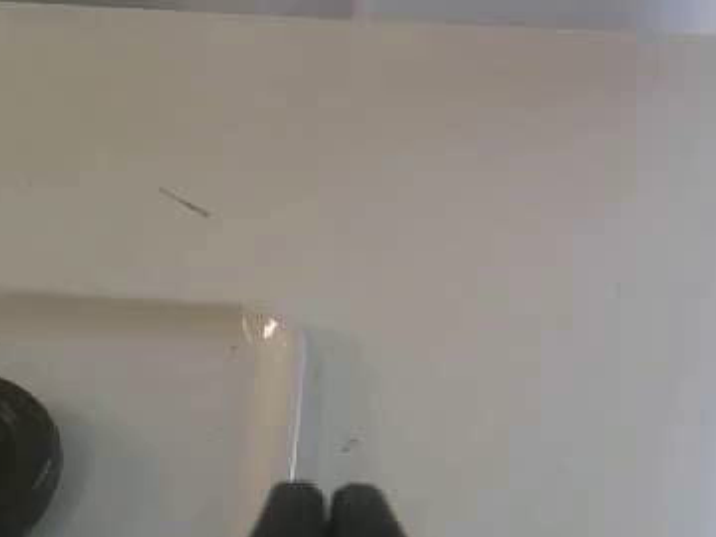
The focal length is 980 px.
Question: I want to know how far the spot at pixel (611, 442) is from the camera.
A: 51.2 cm
B: 22.9 cm
C: 15.3 cm
D: 34.3 cm
Answer: D

Question: Of the spot at pixel (667, 126) and the spot at pixel (345, 179), which lies nearer to the camera?
A: the spot at pixel (667, 126)
B: the spot at pixel (345, 179)
Answer: B

Question: Which one is more distant from the lens: the spot at pixel (82, 126) or the spot at pixel (174, 227)?
A: the spot at pixel (174, 227)
B: the spot at pixel (82, 126)
Answer: B

Question: Give me the range from the camera to the spot at pixel (404, 440).
A: 16.6 cm
B: 33.5 cm
Answer: B

Question: Estimate, in the real 3D scene, the distance from the spot at pixel (345, 179) to the spot at pixel (34, 120).
A: 17.0 cm
B: 8.7 cm
Answer: A

Question: how far between the spot at pixel (611, 442) and the spot at pixel (667, 126)
A: 15.3 cm
B: 5.0 cm
C: 26.7 cm
D: 8.8 cm
Answer: C

Question: At what distance from the camera does the spot at pixel (34, 120) appear?
A: 51.3 cm
B: 28.6 cm
C: 92.0 cm
Answer: A

